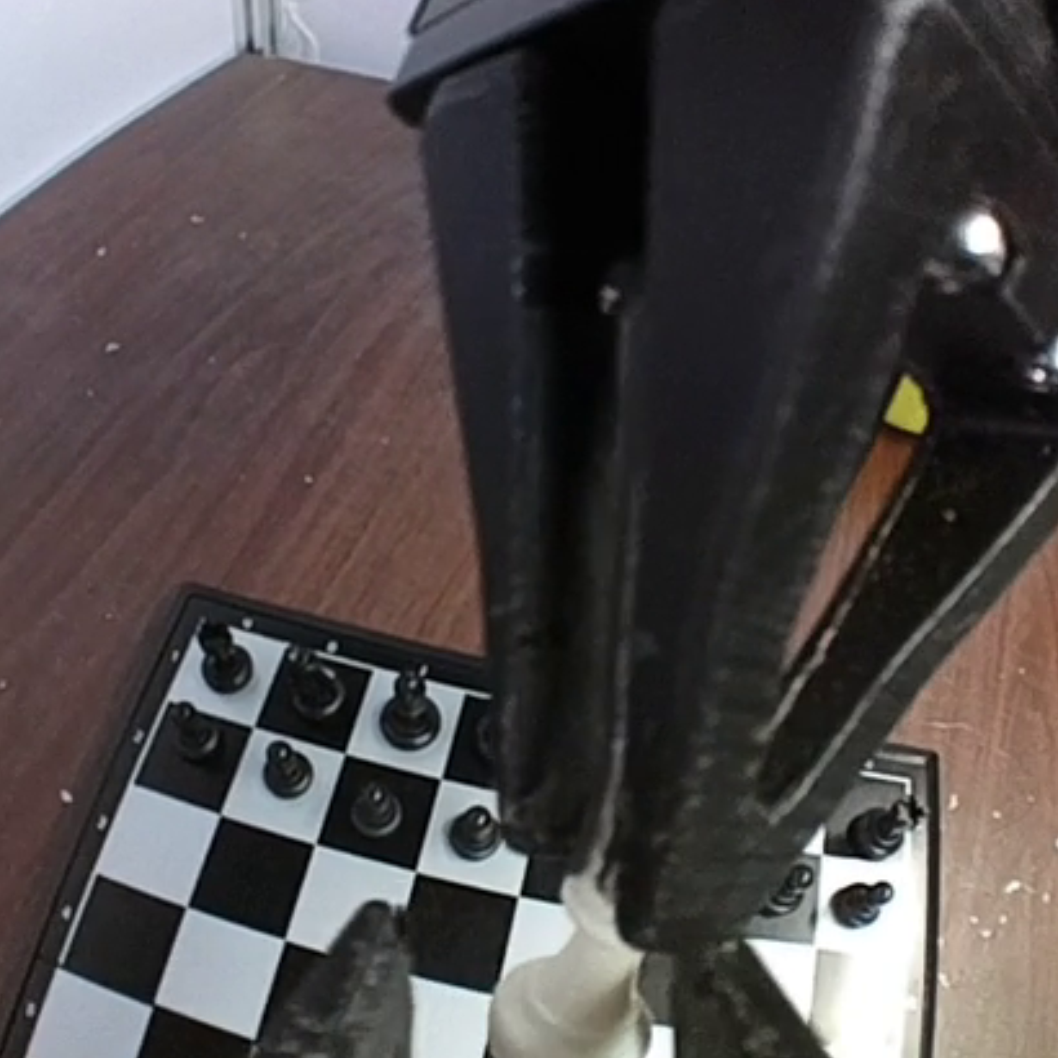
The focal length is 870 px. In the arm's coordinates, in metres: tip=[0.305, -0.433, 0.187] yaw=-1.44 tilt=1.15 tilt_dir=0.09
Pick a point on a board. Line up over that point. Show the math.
Board: pixel (210, 886)
Where the gripper would land: (543, 942)
Gap right in the image ≈ -0.085 m
Gap up in the image ≈ 0.041 m
Image right, in the arm's axes = (cos(yaw), sin(yaw)) = (cos(-1.44), sin(-1.44)) = (0.130, -0.991)
Image up, in the arm's axes = (-sin(yaw), cos(yaw)) = (0.991, 0.130)
Move = gap right × image right + gap up × image up = -0.085 × (0.130, -0.991) + 0.041 × (0.991, 0.130) = (0.030, 0.090) m
New position = tip + move = (0.305, -0.433) + (0.030, 0.090) = (0.335, -0.343) m
Distance to move = √(0.030² + 0.090²) = 0.095 m
Lined up before the move (within 0.02 m)? 0.095 ≥ 0.02, so no
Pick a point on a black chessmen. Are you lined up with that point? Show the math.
Black chessmen: pixel (411, 718)
Where the gripper would land: (543, 942)
Gap right in the image ≈ -0.028 m
Gap up in the image ≈ 0.099 m
Image right, in the arm's axes = (cos(yaw), sin(yaw)) = (cos(-1.44), sin(-1.44)) = (0.130, -0.991)
Image up, in the arm's axes = (-sin(yaw), cos(yaw)) = (0.991, 0.130)
Move = gap right × image right + gap up × image up = -0.028 × (0.130, -0.991) + 0.099 × (0.991, 0.130) = (0.094, 0.041) m
New position = tip + move = (0.305, -0.433) + (0.094, 0.041) = (0.399, -0.392) m
Distance to move = √(0.094² + 0.041²) = 0.103 m
Lined up (within 0.02 m)? 0.103 ≥ 0.02, so no
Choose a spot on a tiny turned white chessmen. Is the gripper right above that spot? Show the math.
Tiny turned white chessmen: pixel (566, 1015)
Where the gripper would land: (543, 942)
Gap right in the image ≈ 0.003 m
Gap up in the image ≈ -0.009 m
Image right, in the arm's axes = (cos(yaw), sin(yaw)) = (cos(-1.44), sin(-1.44)) = (0.130, -0.991)
Image up, in the arm's axes = (-sin(yaw), cos(yaw)) = (0.991, 0.130)
Move = gap right × image right + gap up × image up = 0.003 × (0.130, -0.991) + (-0.009) × (0.991, 0.130) = (-0.009, -0.004) m
New position = tip + move = (0.305, -0.433) + (-0.009, -0.004) = (0.296, -0.437) m
Distance to move = √((-0.009)² + (-0.004)²) = 0.010 m
Lined up (within 0.02 m)? 0.010 < 0.02, so yes
